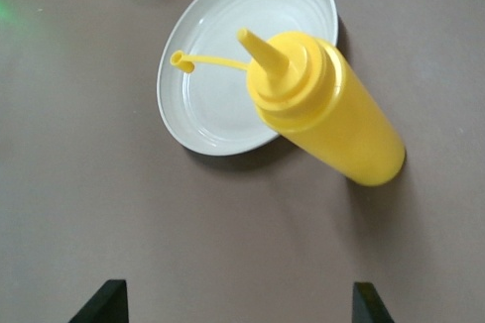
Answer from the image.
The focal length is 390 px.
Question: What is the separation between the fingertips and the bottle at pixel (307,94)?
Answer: ~8.7 cm

